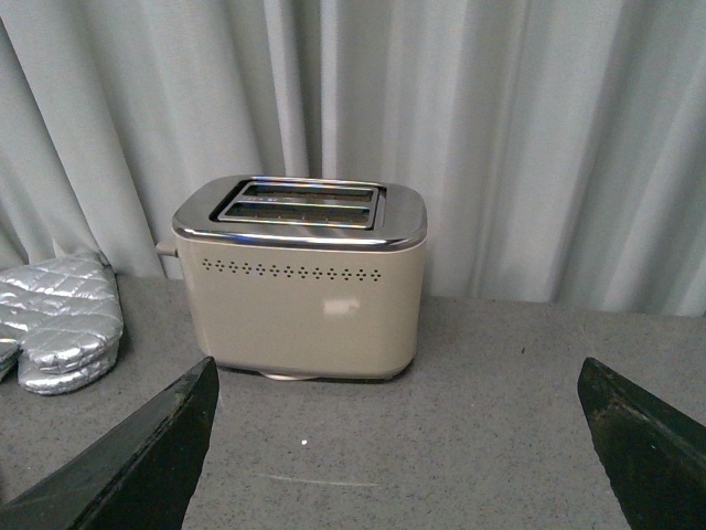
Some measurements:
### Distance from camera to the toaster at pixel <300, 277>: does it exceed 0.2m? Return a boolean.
True

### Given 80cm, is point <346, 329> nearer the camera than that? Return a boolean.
True

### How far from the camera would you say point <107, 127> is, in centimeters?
56cm.

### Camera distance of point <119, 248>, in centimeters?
64cm.

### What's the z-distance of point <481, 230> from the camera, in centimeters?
62cm.

